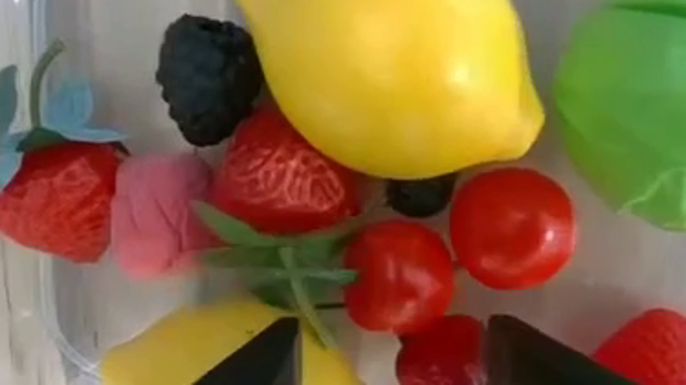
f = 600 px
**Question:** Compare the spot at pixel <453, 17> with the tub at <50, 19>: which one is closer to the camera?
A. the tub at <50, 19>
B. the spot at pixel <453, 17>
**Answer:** B.

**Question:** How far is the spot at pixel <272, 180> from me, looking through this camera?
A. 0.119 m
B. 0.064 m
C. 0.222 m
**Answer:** A.

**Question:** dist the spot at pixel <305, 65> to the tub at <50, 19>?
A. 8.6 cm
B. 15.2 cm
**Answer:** A.

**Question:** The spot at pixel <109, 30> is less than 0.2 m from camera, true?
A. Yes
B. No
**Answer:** A.

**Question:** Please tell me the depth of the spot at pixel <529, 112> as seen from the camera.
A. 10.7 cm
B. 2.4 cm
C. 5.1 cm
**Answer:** A.

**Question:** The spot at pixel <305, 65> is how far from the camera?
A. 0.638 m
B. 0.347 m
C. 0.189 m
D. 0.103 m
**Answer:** D.

